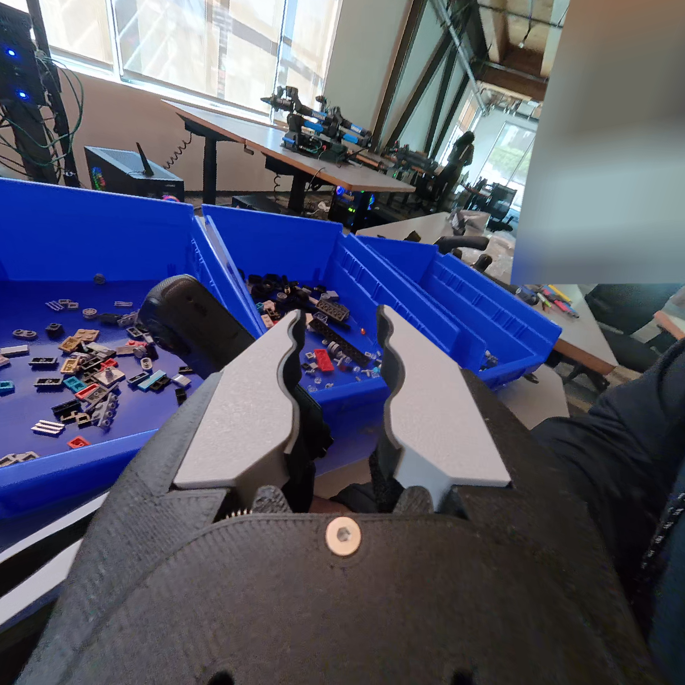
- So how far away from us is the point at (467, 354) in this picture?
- 13.1 in
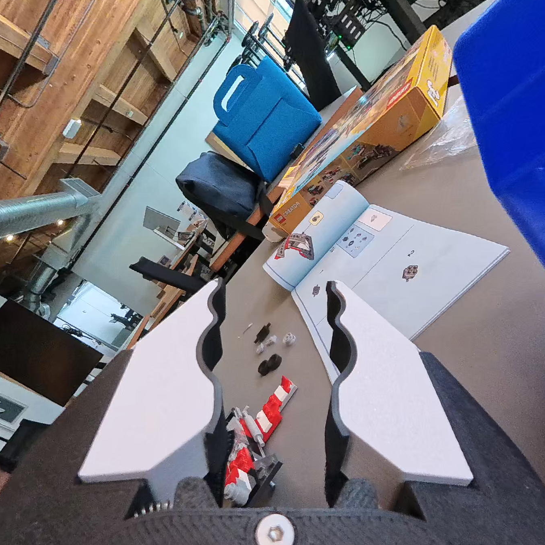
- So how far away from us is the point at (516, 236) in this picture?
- 7.0 in
